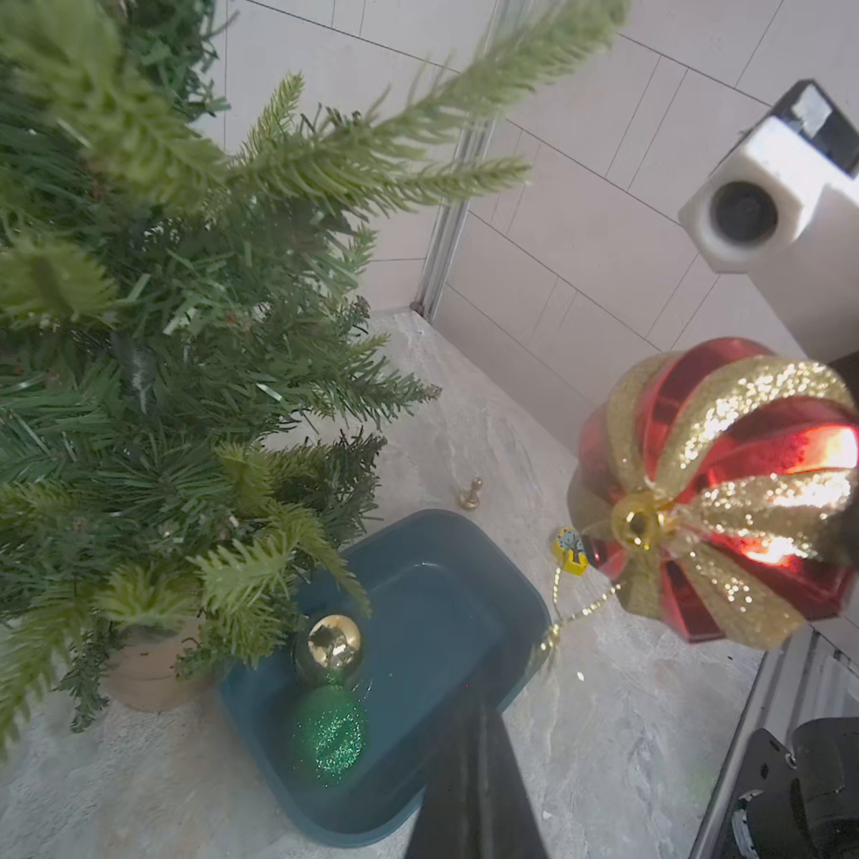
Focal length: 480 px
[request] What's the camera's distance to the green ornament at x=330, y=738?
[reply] Approx. 31.0 cm.
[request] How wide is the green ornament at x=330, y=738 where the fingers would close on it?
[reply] Approx. 4.9 cm.
